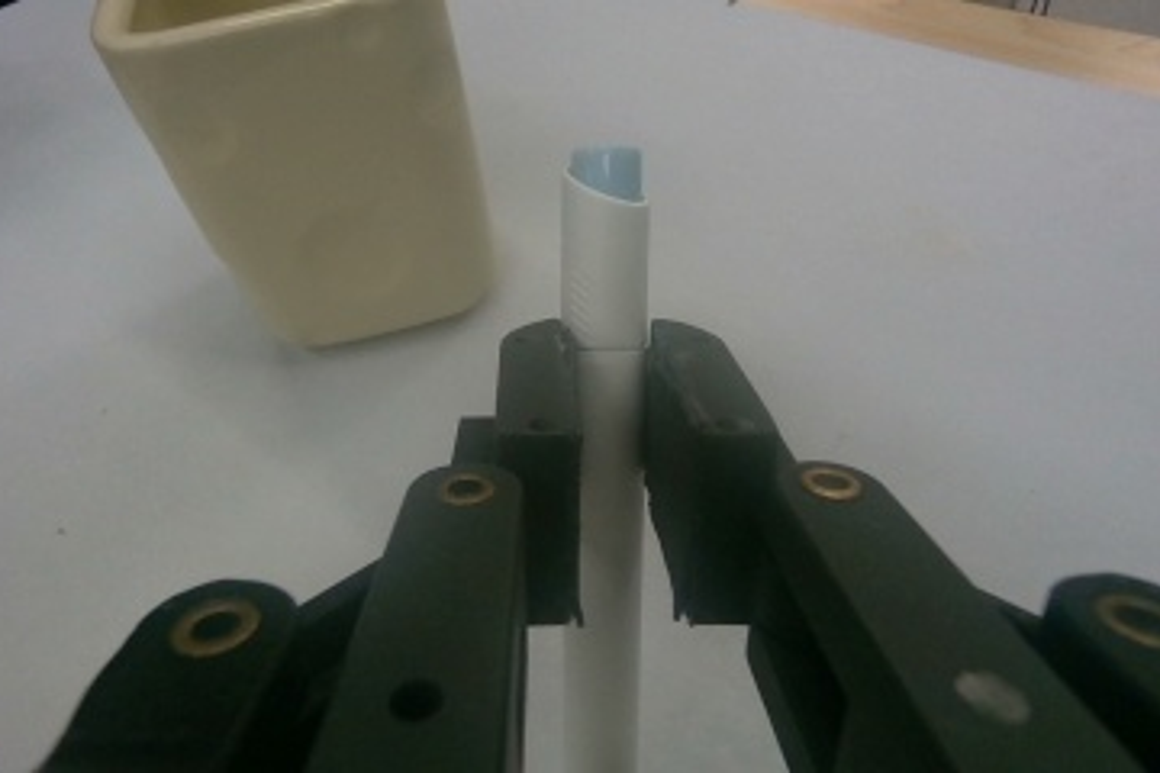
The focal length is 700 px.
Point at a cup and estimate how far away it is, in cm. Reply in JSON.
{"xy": [294, 95], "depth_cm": 16.5}
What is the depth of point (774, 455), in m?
0.077
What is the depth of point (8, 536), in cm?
20.0
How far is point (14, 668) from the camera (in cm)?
17.5
